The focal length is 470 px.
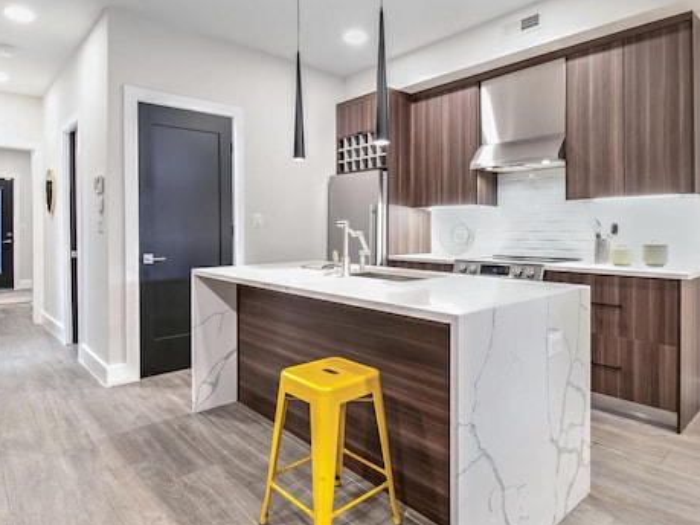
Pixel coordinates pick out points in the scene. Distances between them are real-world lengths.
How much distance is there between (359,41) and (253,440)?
11.3 ft

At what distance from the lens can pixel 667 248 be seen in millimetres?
3094

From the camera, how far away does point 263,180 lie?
461 cm

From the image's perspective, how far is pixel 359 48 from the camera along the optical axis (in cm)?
445

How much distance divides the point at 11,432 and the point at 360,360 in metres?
2.24

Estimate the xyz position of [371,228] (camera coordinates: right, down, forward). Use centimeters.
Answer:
(21, -33, 452)

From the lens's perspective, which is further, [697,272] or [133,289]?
[133,289]

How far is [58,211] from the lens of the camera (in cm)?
547

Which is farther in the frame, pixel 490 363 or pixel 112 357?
pixel 112 357

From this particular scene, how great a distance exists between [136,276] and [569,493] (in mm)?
3355

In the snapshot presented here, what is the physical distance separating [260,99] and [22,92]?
137 inches

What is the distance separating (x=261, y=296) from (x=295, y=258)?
6.13 feet

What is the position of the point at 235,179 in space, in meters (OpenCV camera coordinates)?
(-1.04, -0.77, 4.44)

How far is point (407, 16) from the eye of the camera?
12.3 feet

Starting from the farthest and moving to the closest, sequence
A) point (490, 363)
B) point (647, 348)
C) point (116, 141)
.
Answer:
1. point (116, 141)
2. point (647, 348)
3. point (490, 363)

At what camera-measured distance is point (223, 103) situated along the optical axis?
4.32 meters

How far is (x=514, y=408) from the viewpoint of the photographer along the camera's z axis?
1.65 meters

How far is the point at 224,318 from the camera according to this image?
3.33 metres

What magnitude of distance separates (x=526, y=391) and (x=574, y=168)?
2263 millimetres

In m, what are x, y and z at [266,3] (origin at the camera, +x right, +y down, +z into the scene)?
(-0.63, -1.97, 3.61)

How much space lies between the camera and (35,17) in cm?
395

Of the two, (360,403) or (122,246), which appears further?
(122,246)

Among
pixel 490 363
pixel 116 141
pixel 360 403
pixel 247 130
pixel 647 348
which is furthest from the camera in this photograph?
pixel 247 130
